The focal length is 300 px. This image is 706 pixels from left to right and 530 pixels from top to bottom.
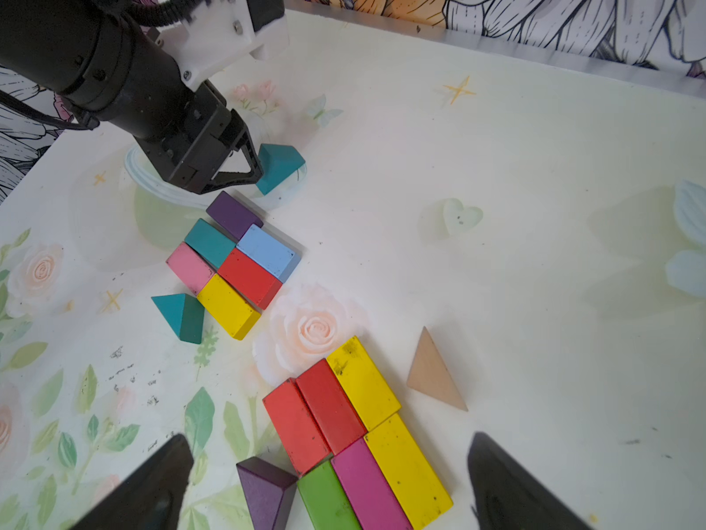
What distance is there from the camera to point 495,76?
12.40 inches

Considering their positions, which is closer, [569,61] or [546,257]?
[546,257]

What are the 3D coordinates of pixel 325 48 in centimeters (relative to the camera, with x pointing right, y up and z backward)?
(-3.7, 25.0, -37.7)

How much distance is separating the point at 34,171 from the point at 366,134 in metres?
0.512

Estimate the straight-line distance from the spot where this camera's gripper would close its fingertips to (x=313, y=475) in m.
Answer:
0.144

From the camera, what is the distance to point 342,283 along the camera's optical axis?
0.268 m

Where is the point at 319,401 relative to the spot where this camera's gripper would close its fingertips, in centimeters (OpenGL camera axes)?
(-1.9, -4.3, -12.9)

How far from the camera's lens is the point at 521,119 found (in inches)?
11.52

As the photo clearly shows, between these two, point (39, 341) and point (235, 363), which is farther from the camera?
point (39, 341)

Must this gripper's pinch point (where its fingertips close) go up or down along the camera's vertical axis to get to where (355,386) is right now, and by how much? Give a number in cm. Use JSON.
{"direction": "down", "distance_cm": 3.1}

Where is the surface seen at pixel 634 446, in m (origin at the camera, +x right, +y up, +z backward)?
(0.175, -0.106, -0.198)

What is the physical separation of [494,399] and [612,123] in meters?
0.239

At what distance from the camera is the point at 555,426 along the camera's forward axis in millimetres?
207

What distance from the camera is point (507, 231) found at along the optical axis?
258 mm

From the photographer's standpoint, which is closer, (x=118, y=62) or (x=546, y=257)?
(x=118, y=62)

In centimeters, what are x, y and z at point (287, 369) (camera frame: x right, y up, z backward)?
(-5.8, -8.4, -24.9)

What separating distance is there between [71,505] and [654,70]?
2.075ft

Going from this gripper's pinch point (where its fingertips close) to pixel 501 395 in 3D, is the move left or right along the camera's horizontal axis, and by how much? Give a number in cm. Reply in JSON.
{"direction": "right", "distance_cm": 11.2}

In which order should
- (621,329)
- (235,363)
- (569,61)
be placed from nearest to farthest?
1. (621,329)
2. (235,363)
3. (569,61)

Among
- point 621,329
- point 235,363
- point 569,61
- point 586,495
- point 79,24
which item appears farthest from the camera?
point 569,61

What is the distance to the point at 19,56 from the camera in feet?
0.453

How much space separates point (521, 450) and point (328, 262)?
195mm

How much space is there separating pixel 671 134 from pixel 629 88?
0.174ft

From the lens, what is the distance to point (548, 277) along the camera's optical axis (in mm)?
240

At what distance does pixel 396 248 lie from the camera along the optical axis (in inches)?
10.62

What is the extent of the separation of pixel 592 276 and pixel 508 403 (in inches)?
4.28

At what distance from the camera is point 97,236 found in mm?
345
